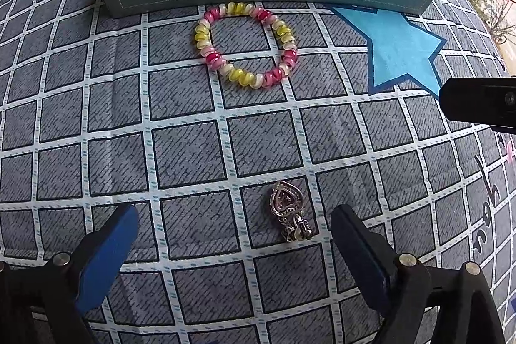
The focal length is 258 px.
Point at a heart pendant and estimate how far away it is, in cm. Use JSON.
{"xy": [289, 207], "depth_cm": 12.8}
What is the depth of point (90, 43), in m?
0.162
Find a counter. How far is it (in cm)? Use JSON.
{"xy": [189, 150], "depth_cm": 14.0}
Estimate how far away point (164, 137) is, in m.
0.141
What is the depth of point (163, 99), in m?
0.148
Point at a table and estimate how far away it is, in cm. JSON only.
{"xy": [22, 108], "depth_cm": 14.4}
